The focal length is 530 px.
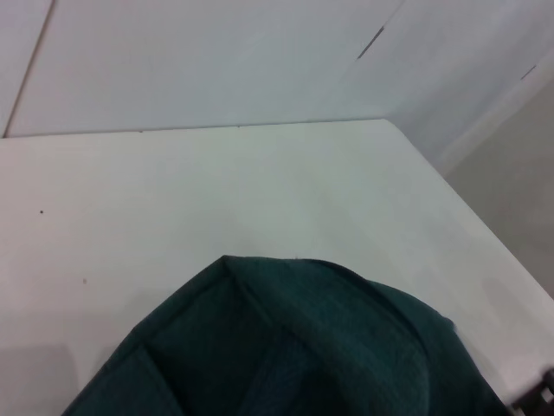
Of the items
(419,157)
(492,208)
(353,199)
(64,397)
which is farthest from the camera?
(492,208)

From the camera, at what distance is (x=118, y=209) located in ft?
1.327

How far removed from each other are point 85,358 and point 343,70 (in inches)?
16.94

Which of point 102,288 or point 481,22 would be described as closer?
point 102,288

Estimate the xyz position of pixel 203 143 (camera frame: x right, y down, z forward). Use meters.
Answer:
(-0.068, -0.067, 0.526)

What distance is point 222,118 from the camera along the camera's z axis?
1.784 ft

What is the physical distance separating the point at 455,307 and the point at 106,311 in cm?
41.0

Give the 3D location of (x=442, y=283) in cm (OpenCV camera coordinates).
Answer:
(19.9, 8.6, 61.8)

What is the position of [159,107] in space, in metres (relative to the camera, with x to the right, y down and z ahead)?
(-0.098, -0.091, 0.463)

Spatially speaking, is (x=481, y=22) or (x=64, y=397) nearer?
(x=64, y=397)

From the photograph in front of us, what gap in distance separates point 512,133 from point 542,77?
190mm

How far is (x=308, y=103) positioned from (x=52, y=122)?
12.47 inches

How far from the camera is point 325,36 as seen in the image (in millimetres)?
522

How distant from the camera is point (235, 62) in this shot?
1.548 feet

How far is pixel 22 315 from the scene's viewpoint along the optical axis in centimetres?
30.9

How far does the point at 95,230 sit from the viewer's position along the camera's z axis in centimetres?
37.9

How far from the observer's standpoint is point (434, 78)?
2.639ft

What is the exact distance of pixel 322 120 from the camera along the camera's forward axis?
708 millimetres

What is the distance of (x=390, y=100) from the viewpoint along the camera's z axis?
0.778 meters

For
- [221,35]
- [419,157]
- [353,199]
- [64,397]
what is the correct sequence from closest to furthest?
[64,397]
[221,35]
[353,199]
[419,157]

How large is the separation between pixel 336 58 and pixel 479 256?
1.143 ft

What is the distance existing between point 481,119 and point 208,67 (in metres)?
0.922

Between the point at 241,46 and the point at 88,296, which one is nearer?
the point at 88,296
